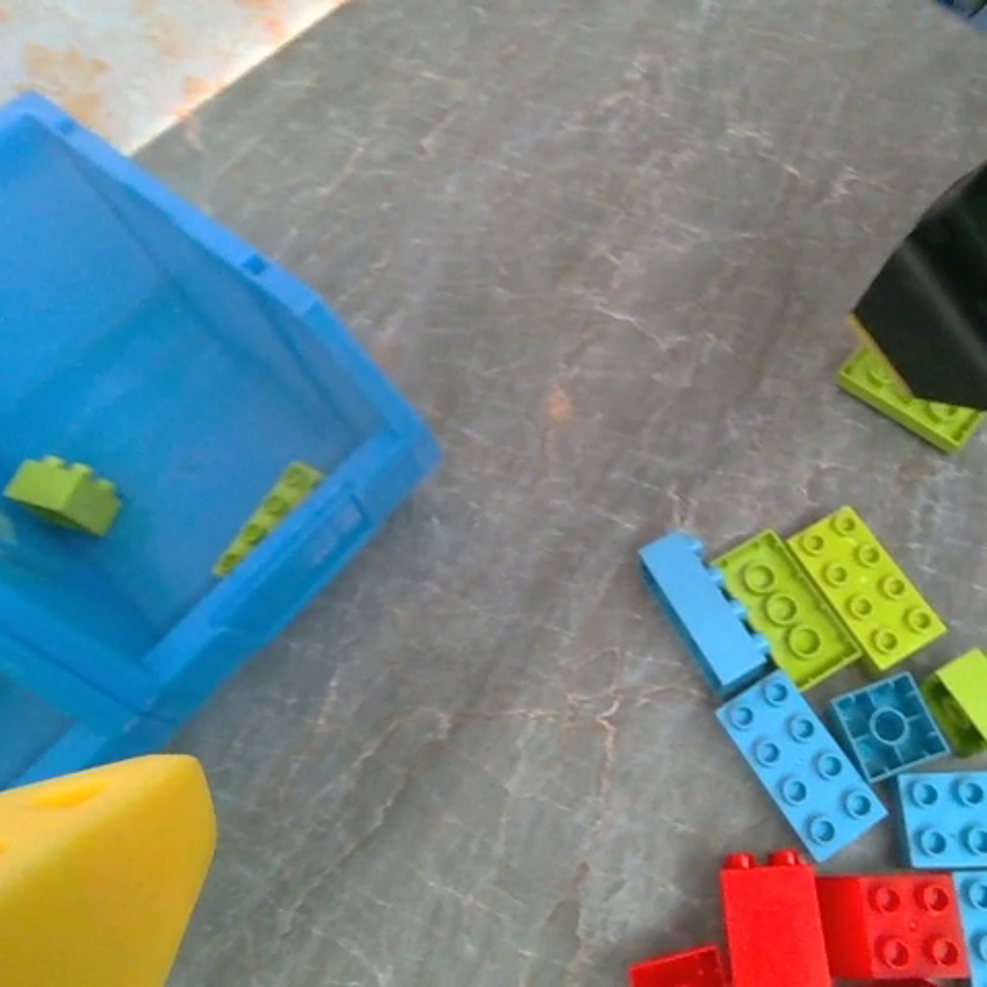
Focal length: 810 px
### will need to grip the light blue lego at (798, 761), how wide is it
Measure in cm. Just the number.
3

### Camera-to-red lego at (770, 905) range, in cm? Just the number.
27

### What's the camera's distance to the light blue lego at (798, 761), in cm? Just the number.
30

### distance camera the lime green lego at (811, 646)
Measure in cm. Just the number.
33

